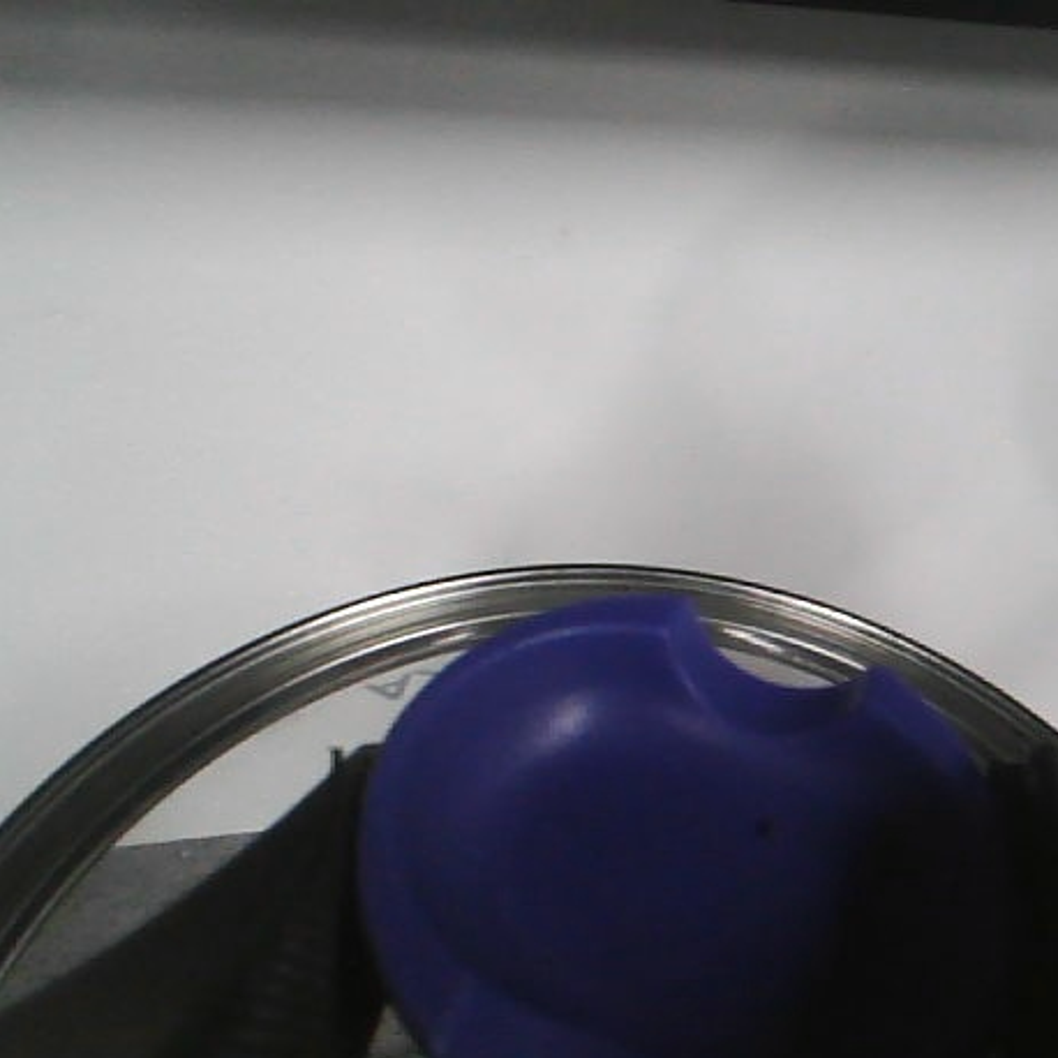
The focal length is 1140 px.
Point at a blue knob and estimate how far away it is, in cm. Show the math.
Pixel: (666, 878)
Edge pixels: (361, 852), (1003, 852)
Span in pixels = 1003 - 361 = 642 px
True span ≈ 5.3 cm
Depth = focal length · true span / span in pixels = 1140 · 5.3 / 642 = 9.4 cm
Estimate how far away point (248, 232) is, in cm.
28.8
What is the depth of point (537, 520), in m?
0.365
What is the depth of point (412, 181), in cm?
29.2
